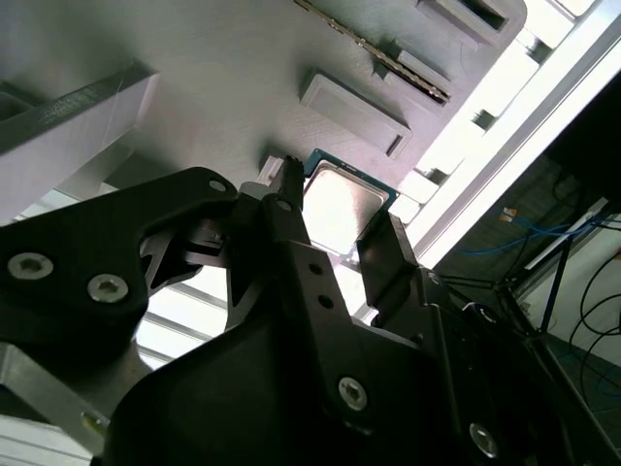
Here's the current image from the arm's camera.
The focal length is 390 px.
Q1. Which is nearer to the camera, would you say: pixel [515, 266] or pixel [472, 70]?
A1. Pixel [472, 70]

Q2. I need to know which is nearer the camera, pixel [493, 106] or pixel [506, 266].
A2. Pixel [493, 106]

Q3. What's the extra depth of pixel [552, 225] beyond pixel [208, 235]?
A3. 1.13 m

Q4. Does the gap between the lens and pixel [579, 303] exceed 0.6 m?
A4. Yes

